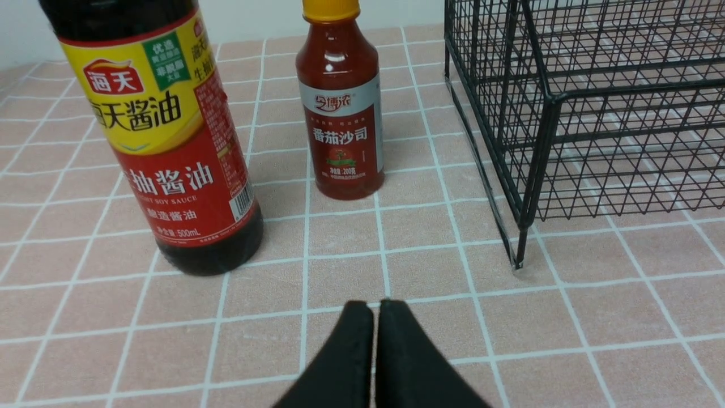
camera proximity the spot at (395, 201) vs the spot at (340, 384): spot at (340, 384)
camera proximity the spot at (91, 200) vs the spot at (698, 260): spot at (698, 260)
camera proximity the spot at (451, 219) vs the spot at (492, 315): spot at (492, 315)
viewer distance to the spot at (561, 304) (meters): 0.28
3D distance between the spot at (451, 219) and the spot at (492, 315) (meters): 0.08
